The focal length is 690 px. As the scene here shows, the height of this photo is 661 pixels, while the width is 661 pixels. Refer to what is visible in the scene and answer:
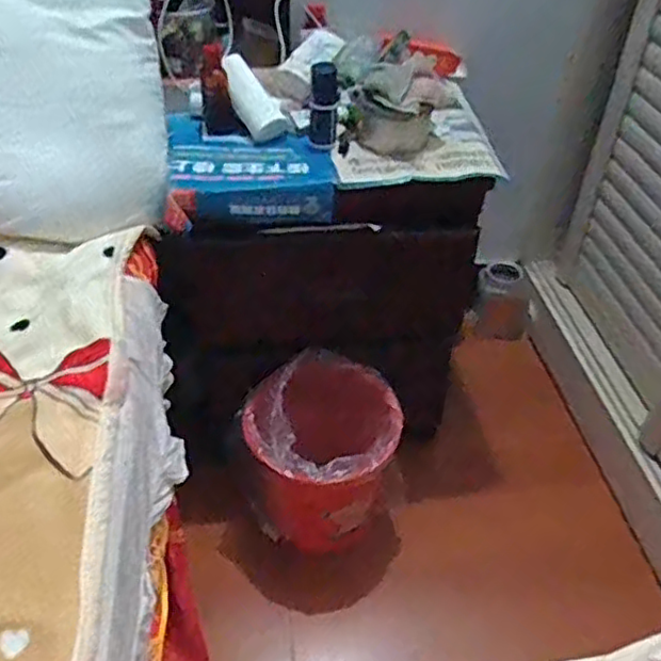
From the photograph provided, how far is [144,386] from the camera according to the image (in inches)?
31.50

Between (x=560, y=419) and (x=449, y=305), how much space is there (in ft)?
1.384

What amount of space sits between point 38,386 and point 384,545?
68.8cm

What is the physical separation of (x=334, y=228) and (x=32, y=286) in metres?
0.389

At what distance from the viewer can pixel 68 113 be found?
0.823 meters

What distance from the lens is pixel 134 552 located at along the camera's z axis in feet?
2.286

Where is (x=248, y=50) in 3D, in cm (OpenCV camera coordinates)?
(-12.6, -43.3, 107.6)

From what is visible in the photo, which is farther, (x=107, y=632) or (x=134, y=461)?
(x=134, y=461)

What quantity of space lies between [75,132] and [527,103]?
0.943 meters

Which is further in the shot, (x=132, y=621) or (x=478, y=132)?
(x=478, y=132)

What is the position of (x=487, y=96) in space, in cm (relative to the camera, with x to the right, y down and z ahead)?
(32.6, -48.5, 144.0)

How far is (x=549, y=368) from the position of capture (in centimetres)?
142.7

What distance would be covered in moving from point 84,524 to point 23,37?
55.0 centimetres

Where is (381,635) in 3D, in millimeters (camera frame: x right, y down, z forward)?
(85, 510, 1160)

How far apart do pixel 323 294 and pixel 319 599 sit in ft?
1.694

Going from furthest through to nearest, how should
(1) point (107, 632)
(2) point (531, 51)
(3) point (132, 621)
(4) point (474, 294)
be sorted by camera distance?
(4) point (474, 294) > (2) point (531, 51) > (3) point (132, 621) > (1) point (107, 632)

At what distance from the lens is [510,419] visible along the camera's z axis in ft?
4.199

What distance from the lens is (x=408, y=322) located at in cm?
108.5

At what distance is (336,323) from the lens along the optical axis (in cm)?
107.0

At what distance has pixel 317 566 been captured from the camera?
1.170m

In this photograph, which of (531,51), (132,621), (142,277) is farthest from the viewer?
(531,51)

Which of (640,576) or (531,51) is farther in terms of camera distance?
(531,51)

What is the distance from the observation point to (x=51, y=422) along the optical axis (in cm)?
69.3
